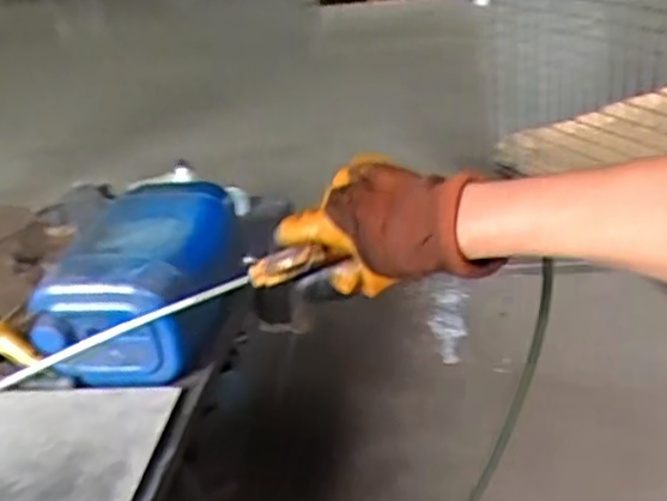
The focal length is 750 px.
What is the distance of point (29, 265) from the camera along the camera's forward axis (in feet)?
6.064

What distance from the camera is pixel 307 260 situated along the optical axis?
496 millimetres

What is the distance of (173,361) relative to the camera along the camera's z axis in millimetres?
1358

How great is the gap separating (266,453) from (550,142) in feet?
5.042

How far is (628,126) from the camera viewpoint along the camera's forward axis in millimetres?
2444

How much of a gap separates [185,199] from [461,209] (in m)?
1.172

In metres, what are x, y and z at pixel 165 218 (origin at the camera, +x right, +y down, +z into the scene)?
(-0.341, -0.065, 1.524)

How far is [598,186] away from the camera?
1.413 feet

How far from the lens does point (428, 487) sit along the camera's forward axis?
70.09 inches

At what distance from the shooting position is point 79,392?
135.2cm

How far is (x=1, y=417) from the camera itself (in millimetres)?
1316

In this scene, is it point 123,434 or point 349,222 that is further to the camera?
point 123,434

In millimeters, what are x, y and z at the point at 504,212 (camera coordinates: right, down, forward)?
(106, -23, 460)

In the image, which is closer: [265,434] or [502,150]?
[265,434]

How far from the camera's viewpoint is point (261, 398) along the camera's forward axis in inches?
69.35

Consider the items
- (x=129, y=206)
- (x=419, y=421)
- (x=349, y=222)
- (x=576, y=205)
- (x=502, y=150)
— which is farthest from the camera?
(x=502, y=150)

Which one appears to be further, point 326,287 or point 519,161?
point 519,161

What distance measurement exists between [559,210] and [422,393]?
1526mm

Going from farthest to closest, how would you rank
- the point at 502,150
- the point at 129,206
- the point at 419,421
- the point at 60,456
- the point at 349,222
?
the point at 502,150
the point at 419,421
the point at 129,206
the point at 60,456
the point at 349,222

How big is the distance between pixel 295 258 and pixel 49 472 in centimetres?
93.3

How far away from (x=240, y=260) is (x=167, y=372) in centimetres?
36.7

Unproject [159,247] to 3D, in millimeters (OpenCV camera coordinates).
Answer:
(-332, -6, 1432)

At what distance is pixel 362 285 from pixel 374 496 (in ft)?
4.342
